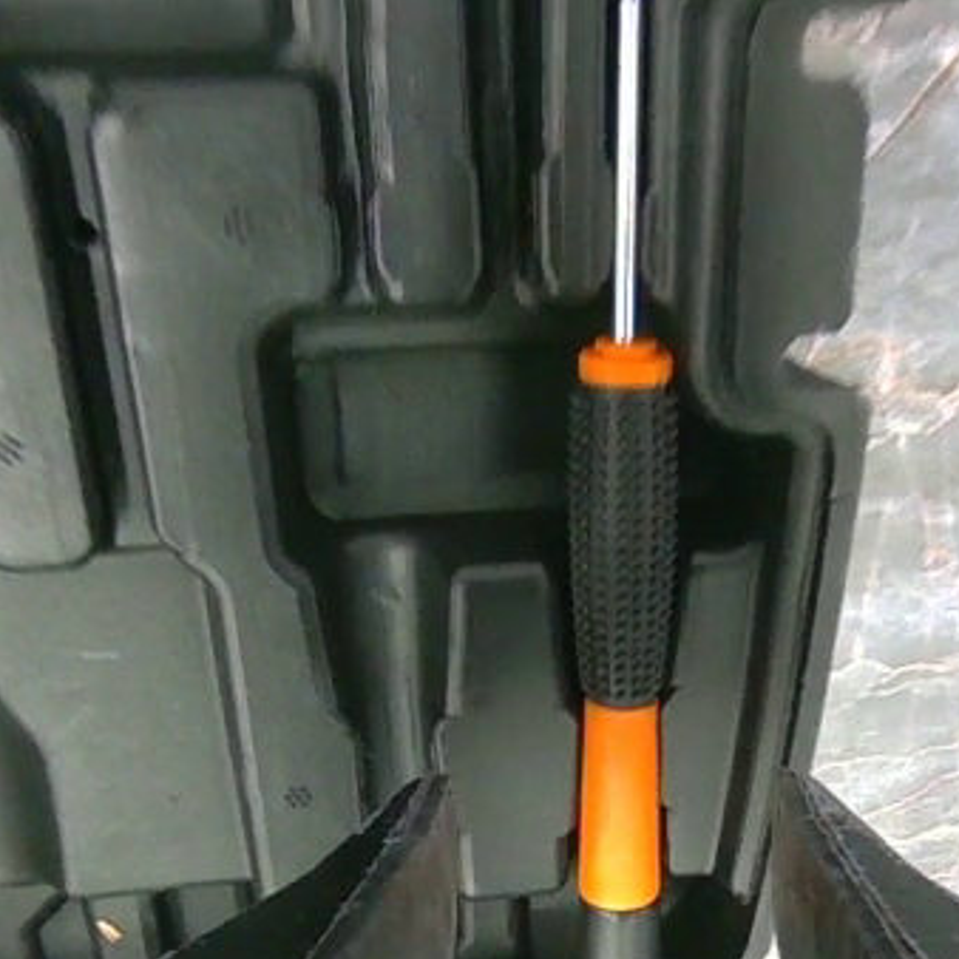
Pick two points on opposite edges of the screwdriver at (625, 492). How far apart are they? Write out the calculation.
Physical span ≈ 1.3 cm
Edges: (568, 492), (676, 492)
Apparent span = 676 − 568 = 108 px
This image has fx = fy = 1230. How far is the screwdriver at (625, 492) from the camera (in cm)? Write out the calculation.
Depth = focal length × physical span ÷ apparent span = 1230 × 1.3 ÷ 108 = 14.8 cm
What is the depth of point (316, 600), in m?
0.151
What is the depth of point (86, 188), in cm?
12.7
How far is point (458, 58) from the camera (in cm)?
12.5
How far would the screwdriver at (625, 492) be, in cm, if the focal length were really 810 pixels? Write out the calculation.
Depth = focal length × physical span ÷ apparent span = 810 × 1.3 ÷ 108 = 9.8 cm
